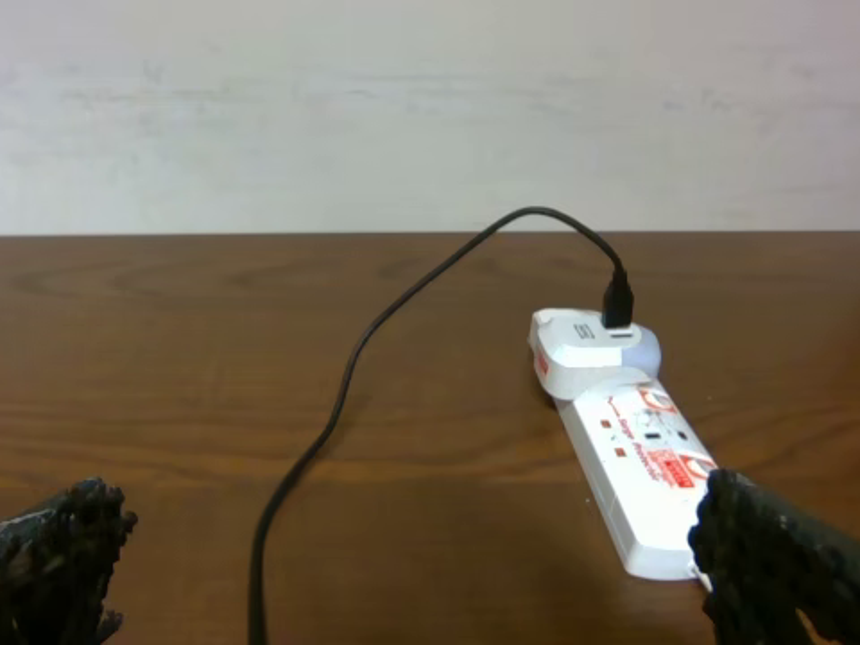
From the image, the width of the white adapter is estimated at 6.4 centimetres.
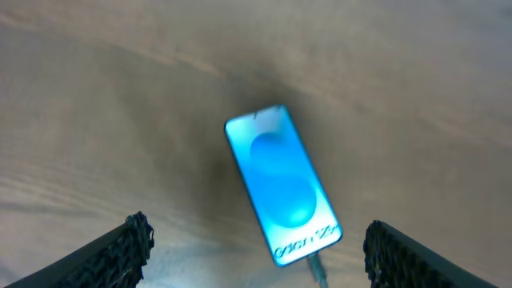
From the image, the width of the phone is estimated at 7.2 centimetres.
